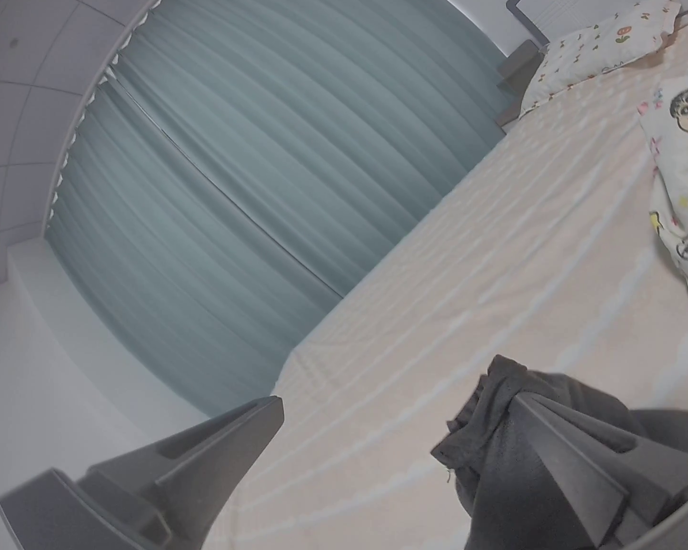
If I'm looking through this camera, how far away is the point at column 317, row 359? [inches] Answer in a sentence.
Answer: The camera sees the point at column 317, row 359 at a depth of 28.9 in.
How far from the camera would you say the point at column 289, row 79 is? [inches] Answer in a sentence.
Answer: Seen from the camera, the point at column 289, row 79 lies at a depth of 43.6 in.
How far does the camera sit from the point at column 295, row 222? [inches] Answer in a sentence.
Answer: The estimated depth of the point at column 295, row 222 from the camera is 52.1 in.
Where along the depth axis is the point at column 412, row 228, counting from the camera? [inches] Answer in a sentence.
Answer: The camera sees the point at column 412, row 228 at a depth of 49.9 in.
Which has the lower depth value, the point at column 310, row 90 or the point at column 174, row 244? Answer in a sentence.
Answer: Of the point at column 310, row 90 and the point at column 174, row 244, the lower depth value goes to the point at column 310, row 90.
